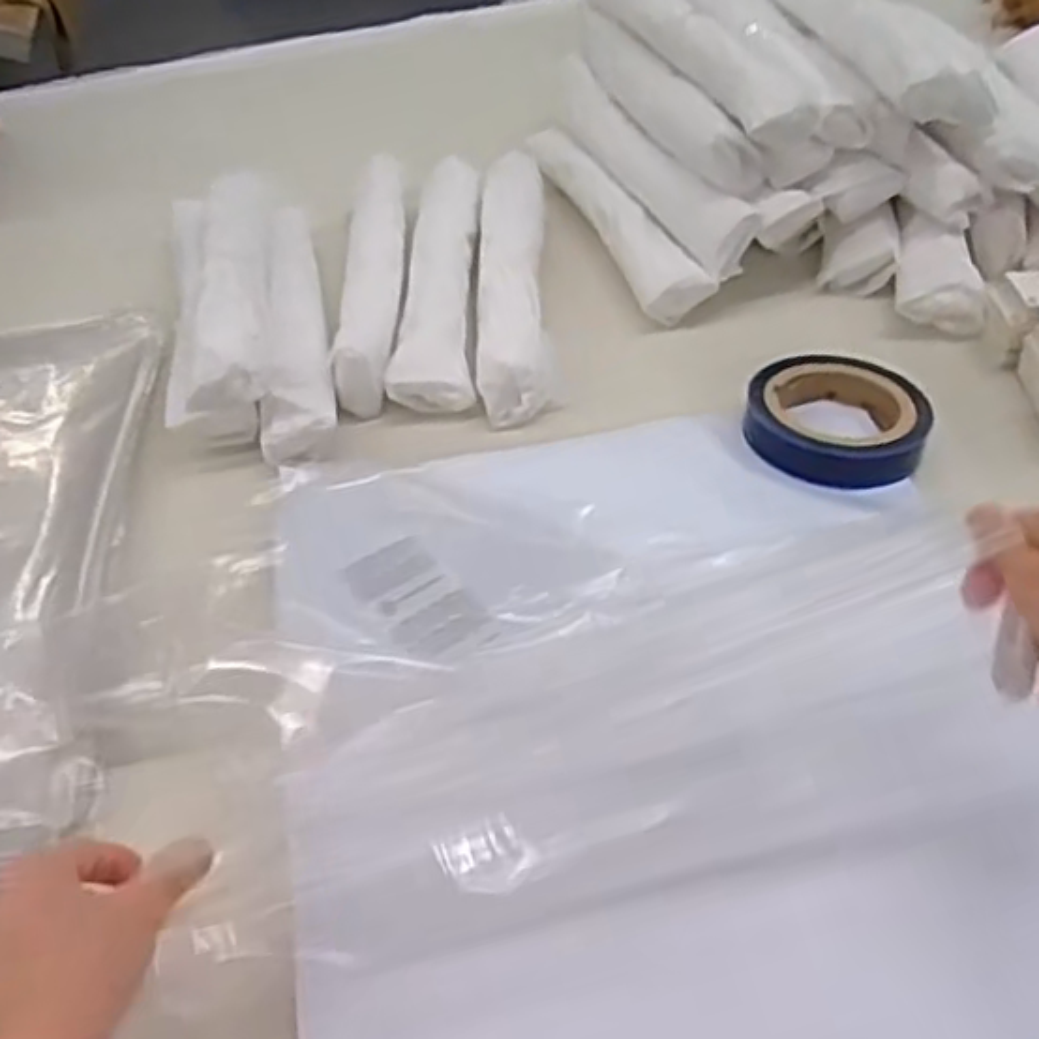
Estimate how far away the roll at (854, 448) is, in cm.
69.3
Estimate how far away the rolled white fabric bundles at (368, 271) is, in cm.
82.9
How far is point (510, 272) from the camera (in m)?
0.799
